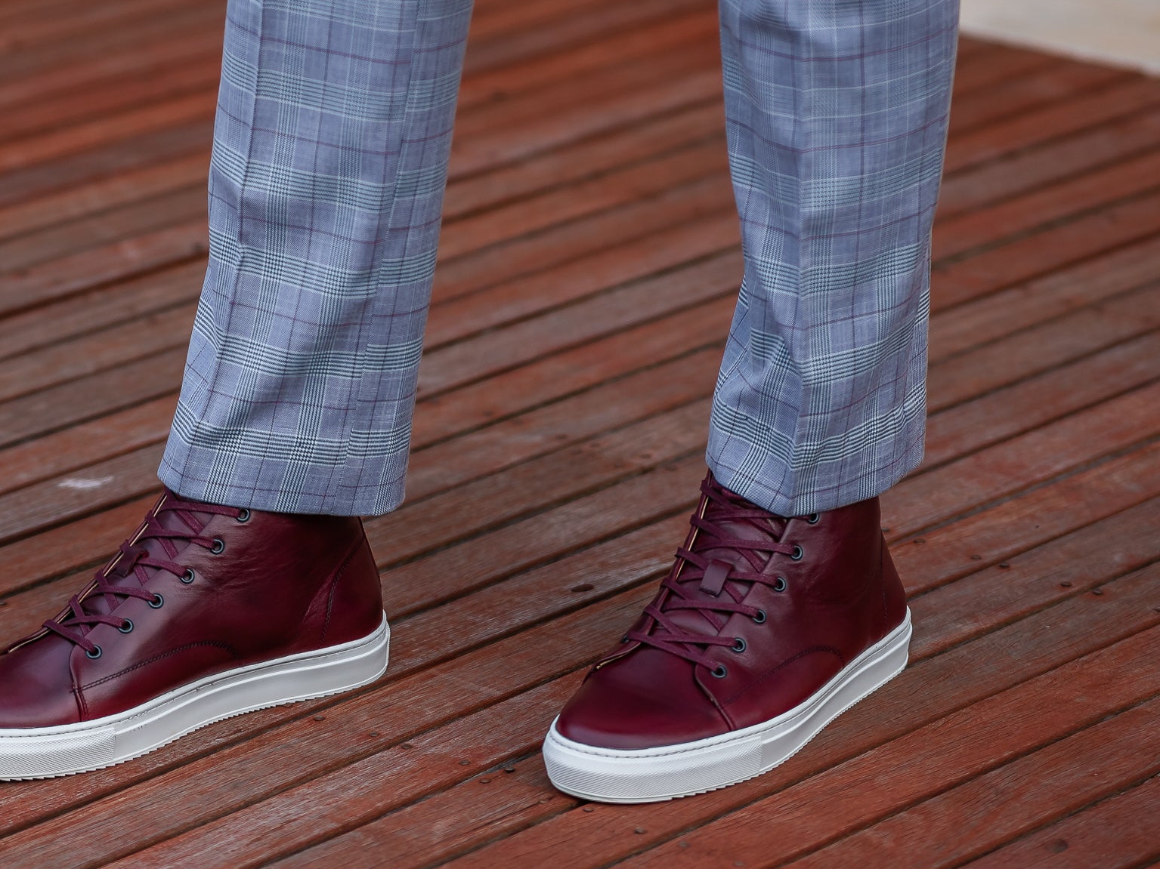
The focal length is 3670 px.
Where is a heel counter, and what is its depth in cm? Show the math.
Location: (347, 598)
Edge pixels: (326, 645), (366, 534)
Size in pixels = √((366 - 326)² + (645 - 534)²) = 118 px
Physical size ≈ 6.9 cm
Depth = focal length · physical size / size in pixels = 3670 · 6.9 / 118 = 214.6 cm
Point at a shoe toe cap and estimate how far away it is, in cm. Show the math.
Location: (637, 711)
Edge pixels: (561, 711), (722, 714)
Size in pixels = √((722 - 561)² + (714 - 711)²) = 161 px
Physical size ≈ 8.9 cm
Depth = focal length · physical size / size in pixels = 3670 · 8.9 / 161 = 202.9 cm
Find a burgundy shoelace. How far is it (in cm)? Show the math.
Location: (143, 566)
Edge pixels: (63, 637), (242, 506)
Size in pixels = √((242 - 63)² + (637 - 506)²) = 222 px
Physical size ≈ 12.8 cm
Depth = focal length · physical size / size in pixels = 3670 · 12.8 / 222 = 211.6 cm
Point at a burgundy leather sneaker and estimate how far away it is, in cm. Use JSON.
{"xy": [170, 643], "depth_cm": 209.6}
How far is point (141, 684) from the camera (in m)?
2.09
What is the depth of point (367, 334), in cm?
208.6
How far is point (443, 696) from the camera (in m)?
2.16
